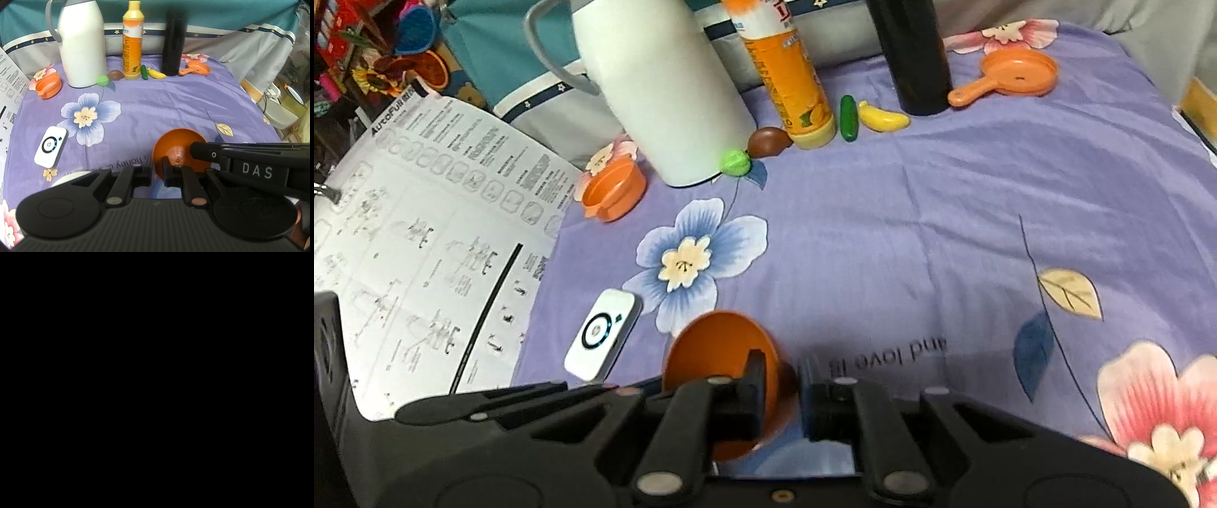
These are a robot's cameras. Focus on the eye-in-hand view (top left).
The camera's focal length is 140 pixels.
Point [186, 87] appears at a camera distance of 17 in.
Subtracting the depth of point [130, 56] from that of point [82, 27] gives -4 in.
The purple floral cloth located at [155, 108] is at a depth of 14 in.
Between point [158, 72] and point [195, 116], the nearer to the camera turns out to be point [195, 116].
